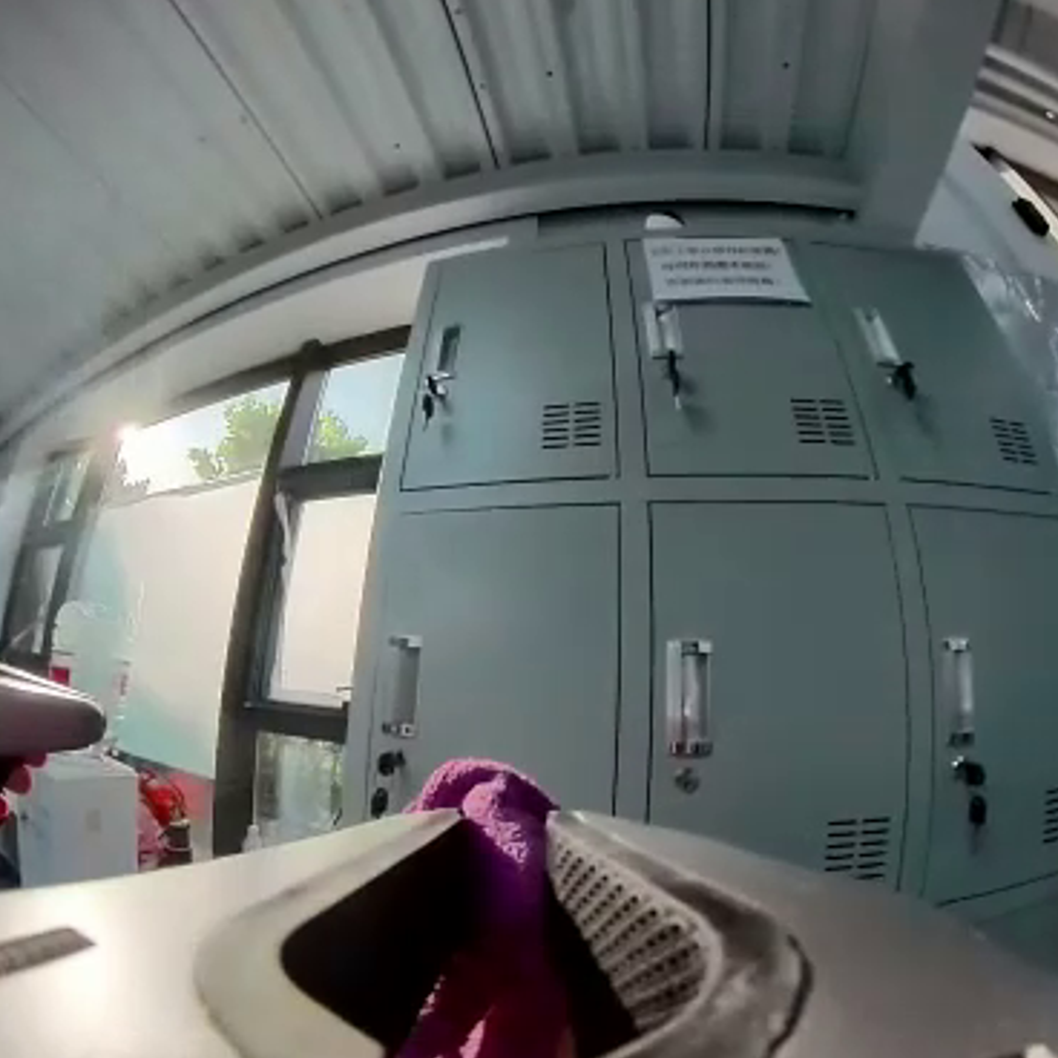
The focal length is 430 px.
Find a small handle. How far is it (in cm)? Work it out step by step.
Pixel: (691, 656)
Edge pixels: (690, 639), (690, 754)
Apparent size = 754 − 639 = 115 px
Actual size ≈ 10.7 cm
Distance from the camera = focal length × actual size / apparent size = 430 × 10.7 / 115 = 40.0 cm
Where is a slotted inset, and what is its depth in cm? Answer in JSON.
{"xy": [823, 421], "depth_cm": 40.8}
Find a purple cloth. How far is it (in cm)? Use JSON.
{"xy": [504, 973], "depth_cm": 8.9}
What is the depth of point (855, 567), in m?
0.367
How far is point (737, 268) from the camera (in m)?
0.482
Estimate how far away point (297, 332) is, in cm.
157.7
